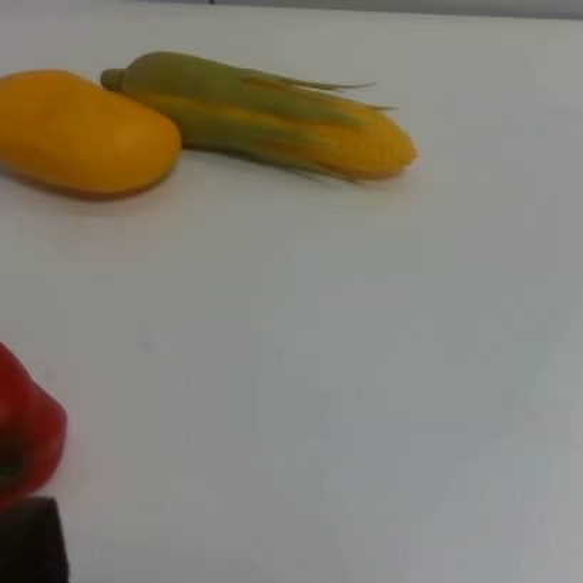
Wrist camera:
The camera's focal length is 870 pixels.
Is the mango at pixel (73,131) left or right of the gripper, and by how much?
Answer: Left by 17.0 cm
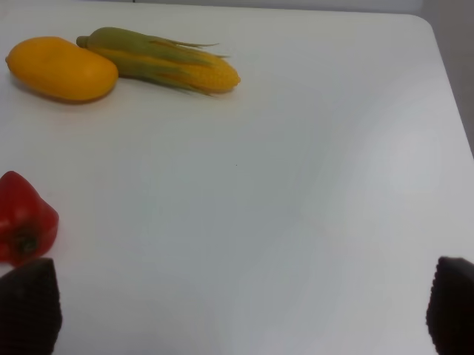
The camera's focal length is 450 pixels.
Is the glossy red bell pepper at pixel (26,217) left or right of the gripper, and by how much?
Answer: Left by 15.7 cm
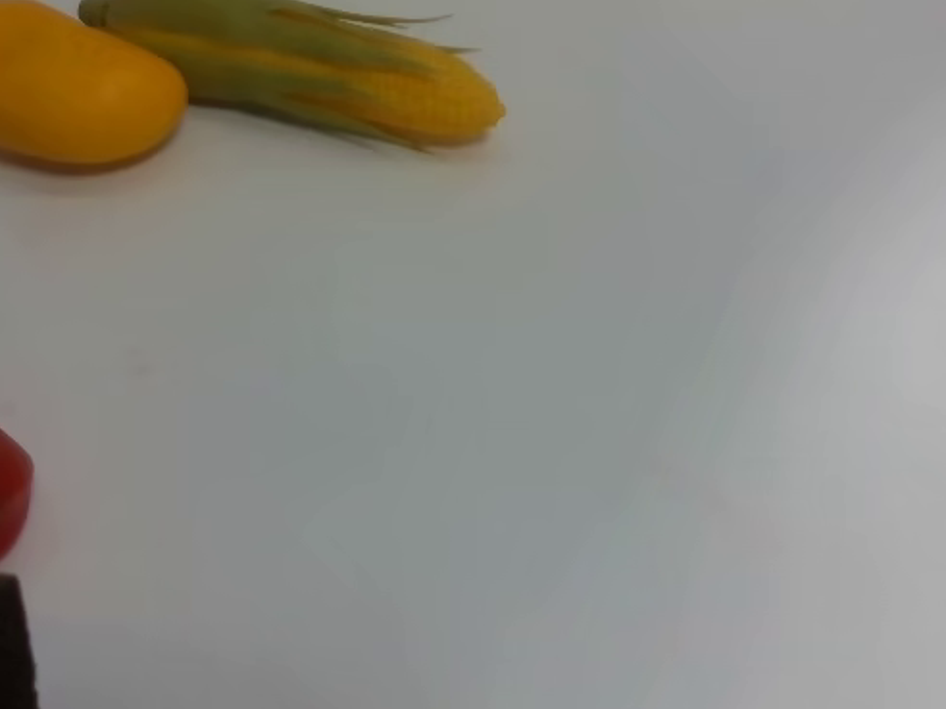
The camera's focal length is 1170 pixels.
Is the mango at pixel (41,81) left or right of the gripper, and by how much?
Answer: Left by 17.0 cm
